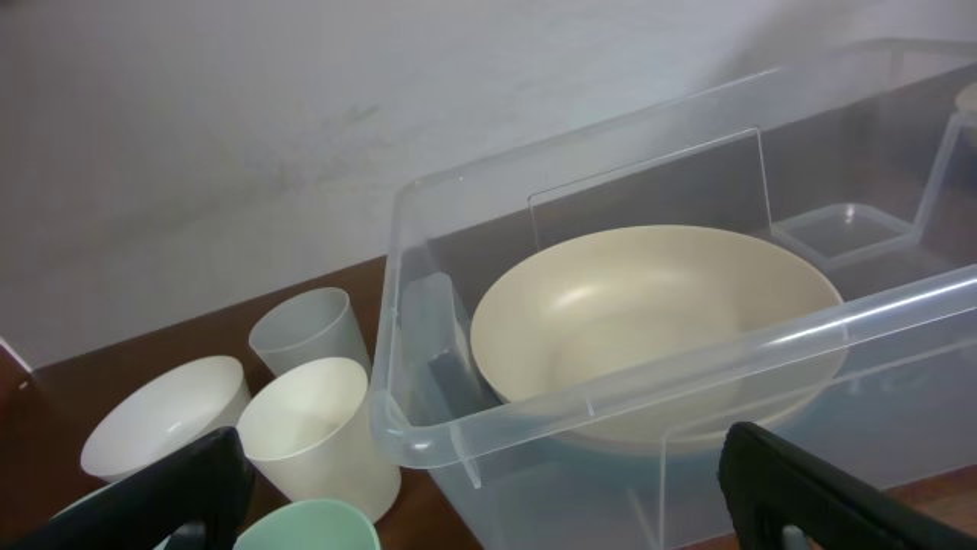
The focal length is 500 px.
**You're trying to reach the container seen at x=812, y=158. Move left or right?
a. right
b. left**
a

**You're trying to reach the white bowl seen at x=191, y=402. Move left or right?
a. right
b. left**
b

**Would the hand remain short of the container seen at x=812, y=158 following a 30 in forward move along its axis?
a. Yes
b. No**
b

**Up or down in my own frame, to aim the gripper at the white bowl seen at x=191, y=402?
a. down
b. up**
a

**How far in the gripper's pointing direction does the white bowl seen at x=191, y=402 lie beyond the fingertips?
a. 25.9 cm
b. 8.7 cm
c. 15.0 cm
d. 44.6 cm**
a

